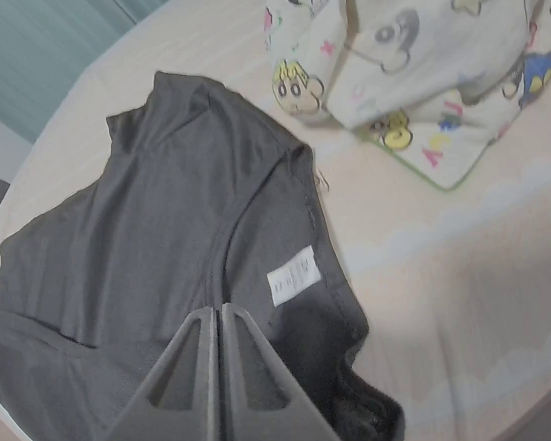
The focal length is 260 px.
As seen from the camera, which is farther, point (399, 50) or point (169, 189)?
point (169, 189)

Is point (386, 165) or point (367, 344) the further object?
point (386, 165)

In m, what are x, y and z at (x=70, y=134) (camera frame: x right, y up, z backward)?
(-0.494, 0.200, -0.475)

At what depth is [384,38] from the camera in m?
0.111

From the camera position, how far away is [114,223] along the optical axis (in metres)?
0.223

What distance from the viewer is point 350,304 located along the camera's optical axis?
0.129 m

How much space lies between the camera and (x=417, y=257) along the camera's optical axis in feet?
0.422

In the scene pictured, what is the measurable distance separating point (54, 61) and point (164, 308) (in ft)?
6.800

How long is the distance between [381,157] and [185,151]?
6.63 inches

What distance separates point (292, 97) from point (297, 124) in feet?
0.130

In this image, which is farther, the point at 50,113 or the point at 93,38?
the point at 50,113

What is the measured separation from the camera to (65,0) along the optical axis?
823 mm

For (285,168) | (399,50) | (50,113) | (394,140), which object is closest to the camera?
(399,50)

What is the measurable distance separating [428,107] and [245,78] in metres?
0.190

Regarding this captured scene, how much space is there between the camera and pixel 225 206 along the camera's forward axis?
0.582 feet

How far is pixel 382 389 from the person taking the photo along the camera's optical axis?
10.8 cm

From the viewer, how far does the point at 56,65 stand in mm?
1167

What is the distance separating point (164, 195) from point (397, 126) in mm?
187

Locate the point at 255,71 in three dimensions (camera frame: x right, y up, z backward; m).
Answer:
(-0.016, 0.155, -0.244)

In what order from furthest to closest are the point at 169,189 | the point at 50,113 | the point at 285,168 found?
the point at 50,113
the point at 169,189
the point at 285,168

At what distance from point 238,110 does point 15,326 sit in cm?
34.5

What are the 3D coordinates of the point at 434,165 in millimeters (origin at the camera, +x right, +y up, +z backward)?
(91, 27, -137)

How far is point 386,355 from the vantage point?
0.115m
